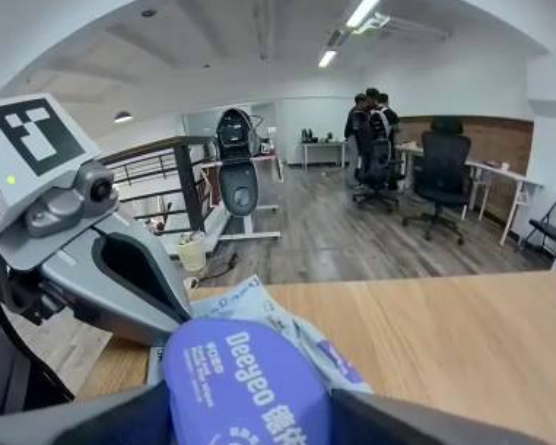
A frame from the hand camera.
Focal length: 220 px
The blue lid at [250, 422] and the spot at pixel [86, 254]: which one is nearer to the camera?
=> The nearer one is the blue lid at [250, 422].
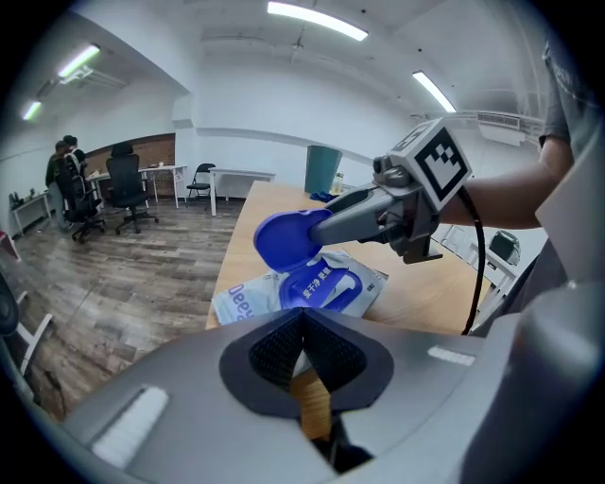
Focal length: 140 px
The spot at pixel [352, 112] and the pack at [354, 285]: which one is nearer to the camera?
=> The nearer one is the pack at [354, 285].
